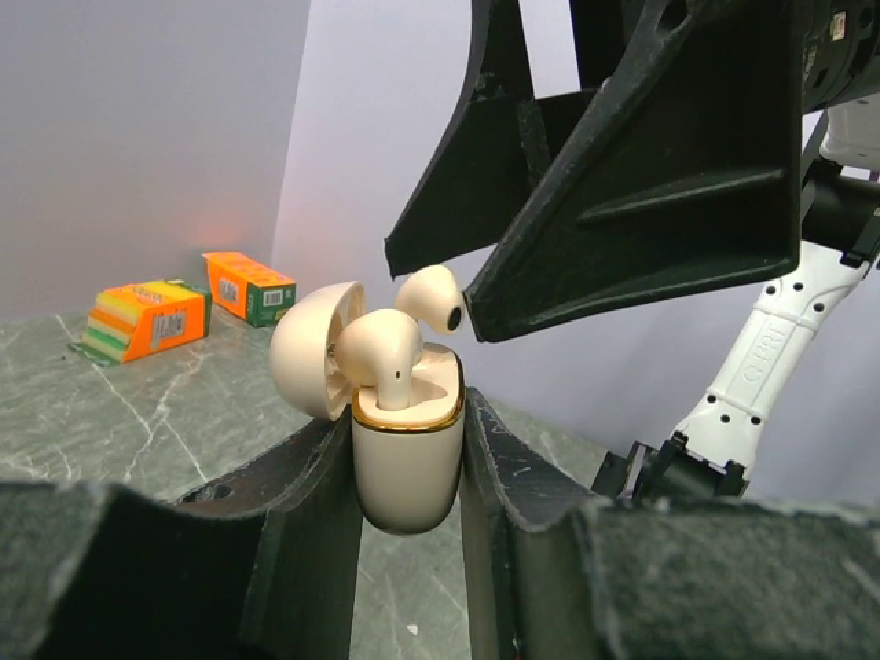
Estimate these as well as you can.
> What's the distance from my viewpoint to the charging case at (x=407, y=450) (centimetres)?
9.8 centimetres
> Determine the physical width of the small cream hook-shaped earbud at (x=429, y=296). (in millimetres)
17 millimetres
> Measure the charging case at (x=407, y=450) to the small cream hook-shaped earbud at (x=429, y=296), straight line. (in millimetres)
48 millimetres
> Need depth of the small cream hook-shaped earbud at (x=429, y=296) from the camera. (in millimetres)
135 millimetres
